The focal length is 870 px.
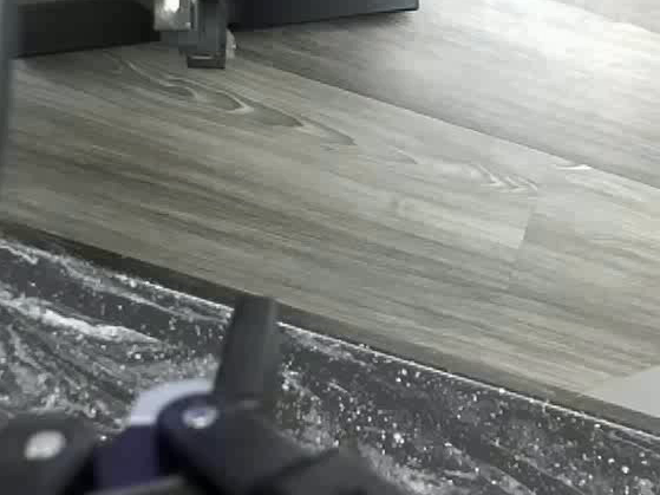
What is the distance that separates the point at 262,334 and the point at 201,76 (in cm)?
133.3

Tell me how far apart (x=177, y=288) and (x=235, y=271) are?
42.28 inches

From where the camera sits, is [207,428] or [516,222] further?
[516,222]

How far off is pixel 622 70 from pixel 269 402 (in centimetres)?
143.7

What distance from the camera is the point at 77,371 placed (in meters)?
0.401

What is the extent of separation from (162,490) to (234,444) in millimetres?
12

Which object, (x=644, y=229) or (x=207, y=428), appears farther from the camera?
(x=644, y=229)

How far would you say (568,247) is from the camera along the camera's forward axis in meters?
1.473

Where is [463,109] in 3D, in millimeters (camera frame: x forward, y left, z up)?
(1442, -224, 232)

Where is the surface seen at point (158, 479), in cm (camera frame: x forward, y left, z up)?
(11.4, 2.2, -3.0)

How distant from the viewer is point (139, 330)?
15.69 inches

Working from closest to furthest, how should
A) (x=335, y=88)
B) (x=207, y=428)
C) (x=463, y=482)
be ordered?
(x=207, y=428)
(x=463, y=482)
(x=335, y=88)

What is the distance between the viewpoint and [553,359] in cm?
149.5

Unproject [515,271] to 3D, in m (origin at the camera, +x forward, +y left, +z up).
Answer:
(1.477, -0.317, -0.040)

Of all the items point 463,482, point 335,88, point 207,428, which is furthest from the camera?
point 335,88

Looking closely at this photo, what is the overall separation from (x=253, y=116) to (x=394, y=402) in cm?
108.3

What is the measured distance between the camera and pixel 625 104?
1448mm

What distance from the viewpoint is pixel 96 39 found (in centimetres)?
138.3

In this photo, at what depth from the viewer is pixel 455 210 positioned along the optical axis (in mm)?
1463

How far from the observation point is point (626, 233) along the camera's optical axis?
147.3 cm

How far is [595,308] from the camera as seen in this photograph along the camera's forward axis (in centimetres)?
148.6

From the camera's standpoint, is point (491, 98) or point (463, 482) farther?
point (491, 98)

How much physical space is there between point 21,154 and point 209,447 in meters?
1.426
